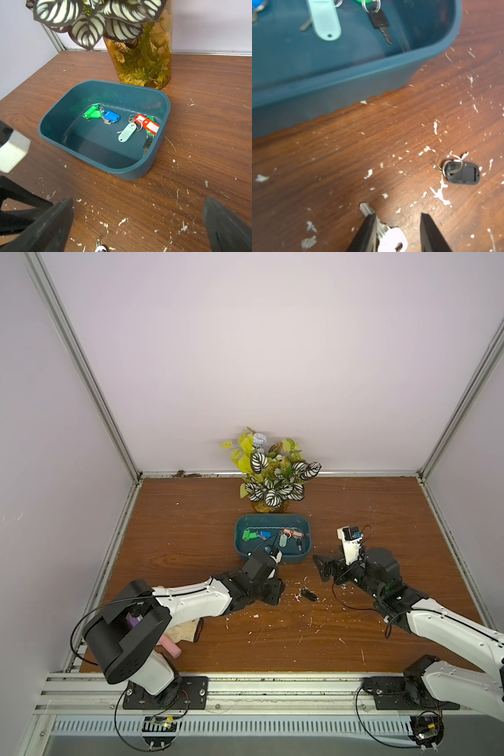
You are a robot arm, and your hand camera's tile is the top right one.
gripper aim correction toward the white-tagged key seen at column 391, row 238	Left 4 millimeters / down 43 millimeters
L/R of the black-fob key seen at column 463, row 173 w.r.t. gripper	Right
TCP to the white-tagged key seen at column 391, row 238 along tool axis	9 millimeters
